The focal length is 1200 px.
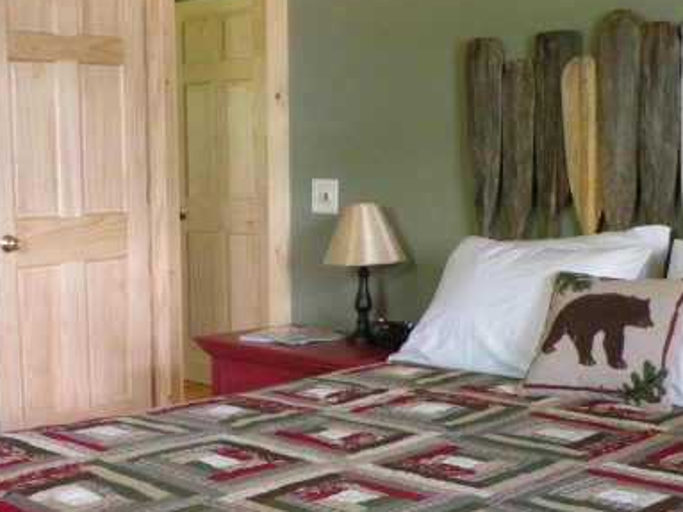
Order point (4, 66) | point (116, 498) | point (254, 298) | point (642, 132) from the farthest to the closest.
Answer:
1. point (254, 298)
2. point (4, 66)
3. point (642, 132)
4. point (116, 498)

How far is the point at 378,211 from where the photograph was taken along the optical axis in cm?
389

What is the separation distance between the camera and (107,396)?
4.72 meters

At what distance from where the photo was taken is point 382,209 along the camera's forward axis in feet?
13.3

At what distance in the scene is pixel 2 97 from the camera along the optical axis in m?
4.29

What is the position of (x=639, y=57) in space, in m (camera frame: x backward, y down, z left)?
(-3.37, -0.53, -0.80)

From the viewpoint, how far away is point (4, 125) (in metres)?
4.31

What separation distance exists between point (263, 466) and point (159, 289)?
269 cm

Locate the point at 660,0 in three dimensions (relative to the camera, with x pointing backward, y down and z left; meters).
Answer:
(-3.37, -0.68, -0.85)

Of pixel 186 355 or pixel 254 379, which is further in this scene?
pixel 186 355

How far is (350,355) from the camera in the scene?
3.68 m

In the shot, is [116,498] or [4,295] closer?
[116,498]

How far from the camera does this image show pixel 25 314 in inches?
174

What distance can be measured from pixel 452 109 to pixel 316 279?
32.3 inches

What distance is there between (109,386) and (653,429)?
267 cm

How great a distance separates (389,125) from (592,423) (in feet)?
5.38

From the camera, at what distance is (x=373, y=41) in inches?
159

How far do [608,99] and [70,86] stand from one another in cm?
208

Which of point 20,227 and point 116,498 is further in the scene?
point 20,227

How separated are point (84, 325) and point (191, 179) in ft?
5.21

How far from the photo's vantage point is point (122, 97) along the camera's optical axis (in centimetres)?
471

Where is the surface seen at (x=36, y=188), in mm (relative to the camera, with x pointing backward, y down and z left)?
(-4426, -256, 1140)

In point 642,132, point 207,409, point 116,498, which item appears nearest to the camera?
point 116,498
